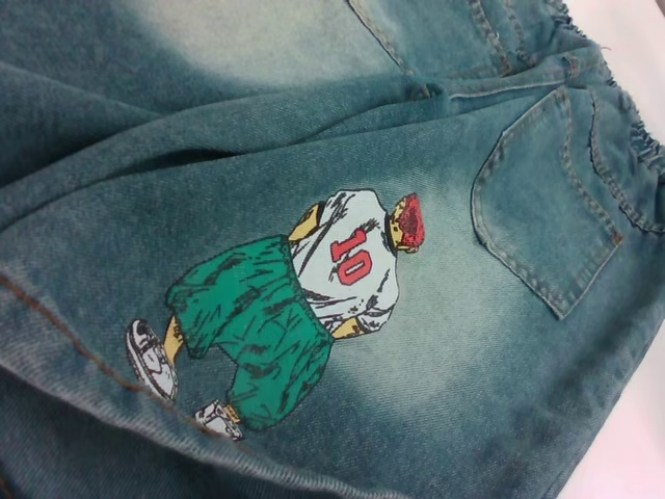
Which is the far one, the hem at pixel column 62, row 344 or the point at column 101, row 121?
The point at column 101, row 121

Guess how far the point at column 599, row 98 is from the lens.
45.2 cm

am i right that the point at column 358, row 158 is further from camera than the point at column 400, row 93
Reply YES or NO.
NO

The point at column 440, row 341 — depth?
27.6 cm

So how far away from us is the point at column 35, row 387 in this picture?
15.9 cm

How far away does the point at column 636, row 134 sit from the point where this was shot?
48.7 cm

